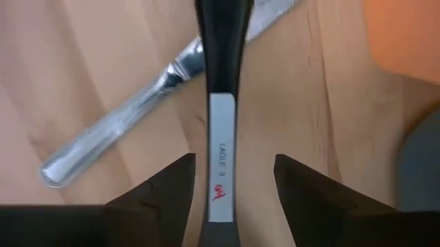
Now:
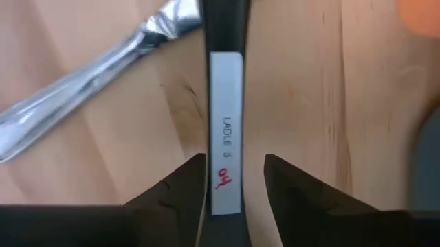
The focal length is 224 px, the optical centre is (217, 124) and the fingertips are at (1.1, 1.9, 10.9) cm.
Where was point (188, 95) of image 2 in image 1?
[199, 123]
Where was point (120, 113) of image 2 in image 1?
[147, 143]
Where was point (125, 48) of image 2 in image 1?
[151, 89]
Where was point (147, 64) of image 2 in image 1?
[167, 101]
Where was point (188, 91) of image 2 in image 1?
[199, 120]
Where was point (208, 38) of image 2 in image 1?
[208, 82]
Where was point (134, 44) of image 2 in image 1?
[157, 86]
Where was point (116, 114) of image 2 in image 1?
[143, 145]
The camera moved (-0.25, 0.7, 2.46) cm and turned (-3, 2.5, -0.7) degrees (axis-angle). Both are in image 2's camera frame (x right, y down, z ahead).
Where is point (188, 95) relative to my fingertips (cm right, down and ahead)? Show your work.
Match in image 1: (199, 123)
Lens distortion: small
Without the rotation = (199, 123) rotated by (3, -2.5, 0.7) degrees = (189, 111)
Disparity in y = 111 − 95 = 16 px
Pixels from centre = 111 − 124 = -13 px
Depth = (focal length × move down − pixels from centre × move ahead) / disparity = (224 × 0.7 − (-13) × 2.46) / 16 = (156.8 − (-31.98)) / 16 = 188.78 / 16 = 11.8 cm
Right of the camera = (x − centre x) × depth / focal length = (188 − 217) × 11.8 / 224 = -1.5 cm
Down from the camera = (y − centre y) × depth / focal length = (95 − 124) × 11.8 / 224 = -1.5 cm
From the fingertips = (right, down, depth) − fingertips = (-1.5, -1.5, 11.8) − (1.1, 1.9, 10.9) = (-2.6, -3.4, 0.9) cm
Is that point where the fingertips would close? no
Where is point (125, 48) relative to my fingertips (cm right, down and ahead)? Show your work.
Match in image 1: (151, 89)
Lens distortion: small
Without the rotation = (151, 89) rotated by (3, -2.5, 0.7) degrees = (140, 75)
Disparity in y = 75 − 48 = 27 px
Pixels from centre = 75 − 124 = -49 px
Depth = (focal length × move down − pixels from centre × move ahead) / disparity = (224 × 0.7 − (-49) × 2.46) / 27 = (156.8 − (-120.54)) / 27 = 277.34 / 27 = 10.3 cm
Right of the camera = (x − centre x) × depth / focal length = (125 − 217) × 10.3 / 224 = -4.2 cm
Down from the camera = (y − centre y) × depth / focal length = (48 − 124) × 10.3 / 224 = -3.5 cm
From the fingertips = (right, down, depth) − fingertips = (-4.2, -3.5, 10.3) − (1.1, 1.9, 10.9) = (-5.3, -5.4, -0.6) cm
Is that point where the fingertips would close? no
